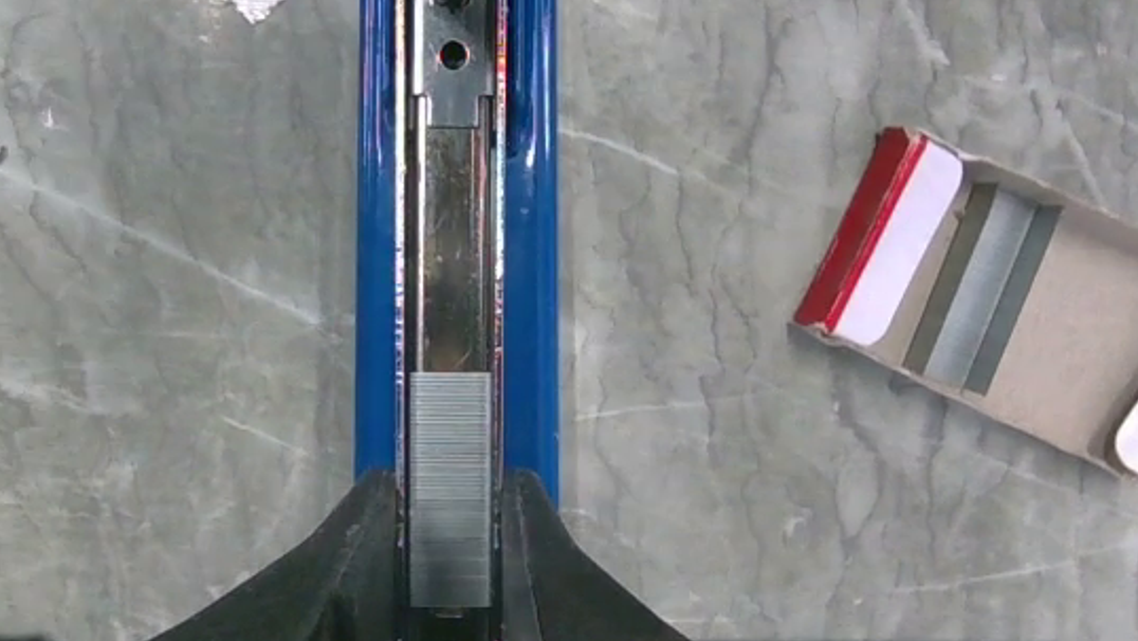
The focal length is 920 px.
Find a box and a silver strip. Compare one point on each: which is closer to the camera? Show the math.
Box: pixel (1052, 316), depth ≈ 16.6 cm
Silver strip: pixel (447, 396), depth ≈ 13.5 cm
Compare the depths: 13.5 < 16.6
Closer to the camera: silver strip
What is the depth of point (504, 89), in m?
0.135
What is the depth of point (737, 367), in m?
0.170
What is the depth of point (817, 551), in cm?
17.6
